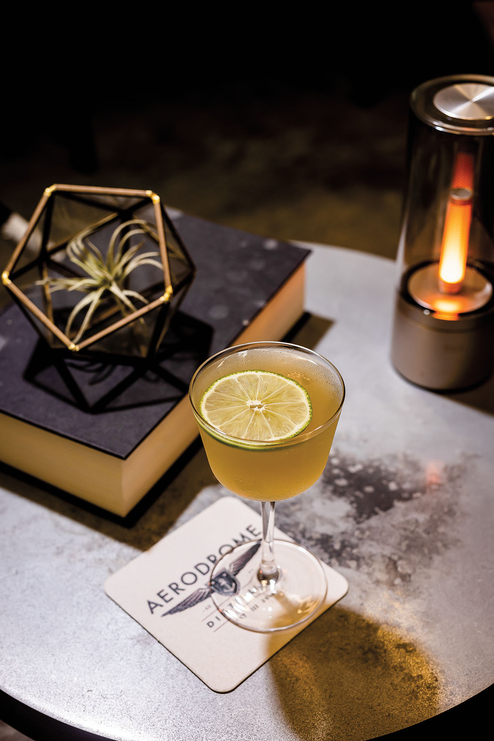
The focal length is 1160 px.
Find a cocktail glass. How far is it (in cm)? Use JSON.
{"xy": [269, 482], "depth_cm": 60.6}
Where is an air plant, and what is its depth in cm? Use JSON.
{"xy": [103, 273], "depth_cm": 76.2}
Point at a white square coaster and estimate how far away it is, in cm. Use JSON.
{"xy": [200, 614], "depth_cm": 66.5}
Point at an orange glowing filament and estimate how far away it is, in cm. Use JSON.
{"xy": [457, 226], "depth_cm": 76.2}
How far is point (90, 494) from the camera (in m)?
0.715
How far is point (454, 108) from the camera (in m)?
0.744
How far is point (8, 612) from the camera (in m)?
0.667
